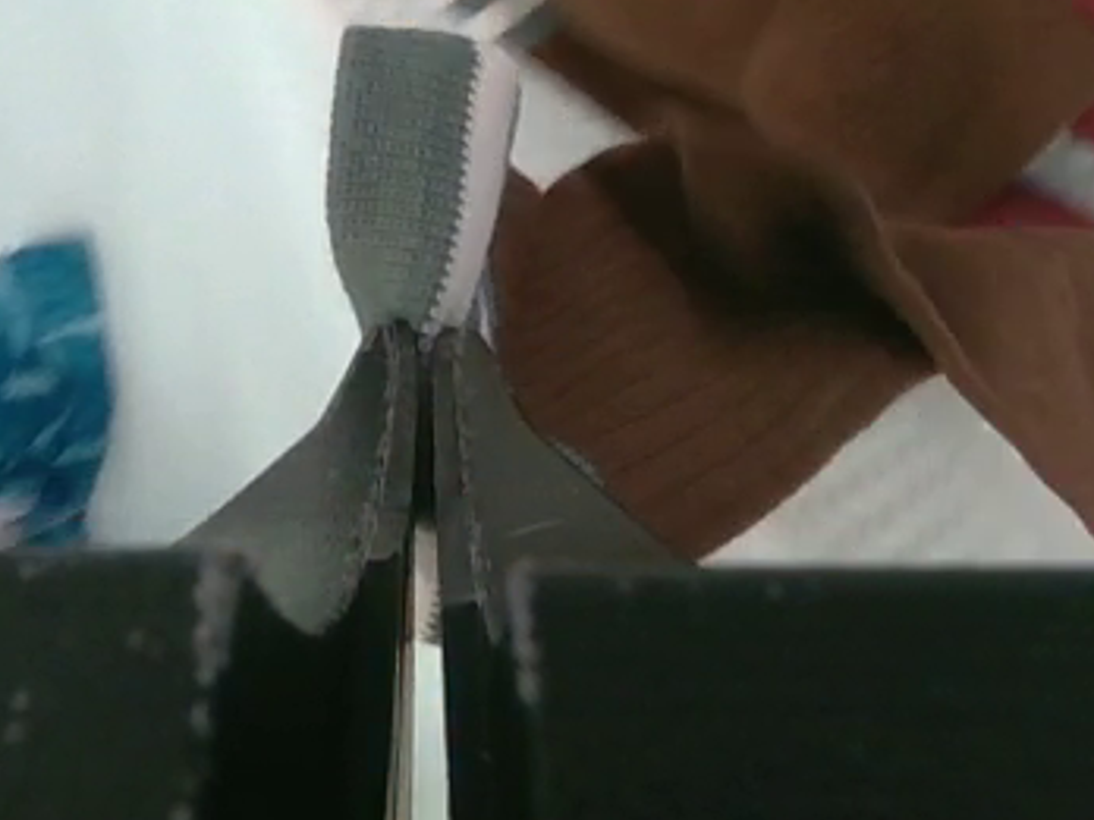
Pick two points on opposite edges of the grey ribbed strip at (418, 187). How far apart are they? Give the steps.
True size ≈ 3.6 cm
Edges: (408, 325), (430, 30)
Size in pixels = √((430 − 408)² + (325 − 30)²) = 296 px
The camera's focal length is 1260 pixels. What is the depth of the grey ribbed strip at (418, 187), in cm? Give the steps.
Depth = focal length × true size / size in pixels = 1260 × 3.6 / 296 = 15.3 cm
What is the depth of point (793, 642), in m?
0.038
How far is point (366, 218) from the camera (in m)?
0.155
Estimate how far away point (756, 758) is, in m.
0.036
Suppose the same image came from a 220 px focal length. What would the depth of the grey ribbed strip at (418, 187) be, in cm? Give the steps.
Depth = focal length × true size / size in pixels = 220 × 3.6 / 296 = 2.7 cm
